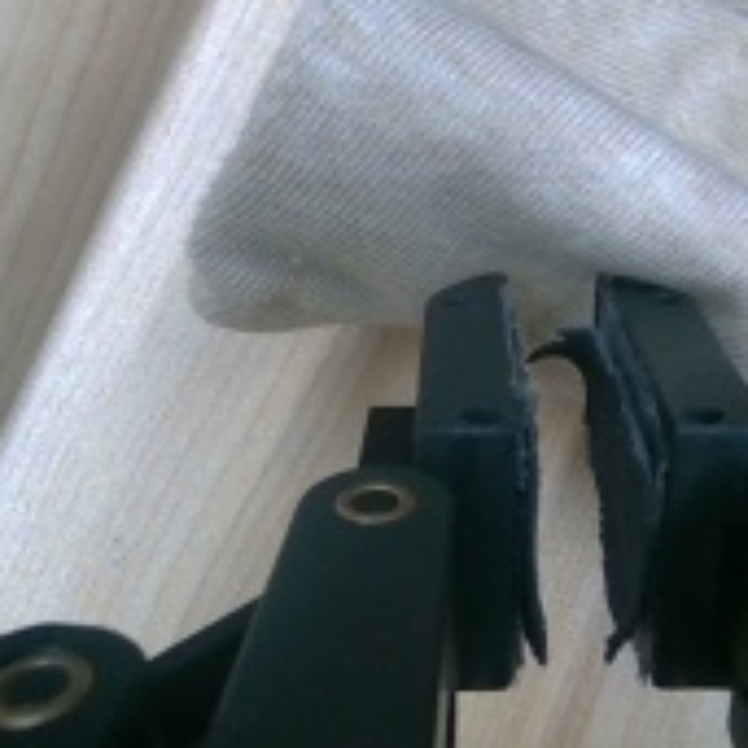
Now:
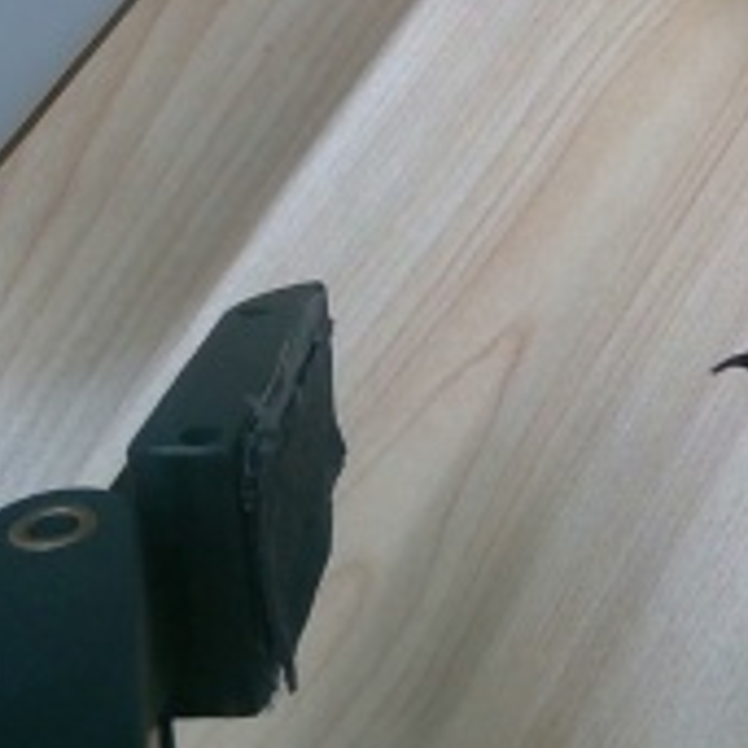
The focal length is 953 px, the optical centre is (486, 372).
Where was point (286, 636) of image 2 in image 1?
on the gripper
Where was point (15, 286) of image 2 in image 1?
out of view
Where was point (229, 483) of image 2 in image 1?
on the gripper
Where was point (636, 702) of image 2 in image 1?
out of view
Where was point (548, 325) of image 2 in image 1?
out of view
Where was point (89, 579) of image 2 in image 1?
on the gripper
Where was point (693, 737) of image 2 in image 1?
out of view
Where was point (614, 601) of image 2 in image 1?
out of view
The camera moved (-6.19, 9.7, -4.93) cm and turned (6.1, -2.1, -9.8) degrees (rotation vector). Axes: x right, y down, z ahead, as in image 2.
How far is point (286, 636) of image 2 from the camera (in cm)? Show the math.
Match in image 1: it moves with the camera, so can't triangulate
Depth by eye ~ 8.3 cm
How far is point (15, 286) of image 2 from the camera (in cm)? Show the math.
Match in image 1: out of view, so can't triangulate
Depth by eye ~ 16.5 cm
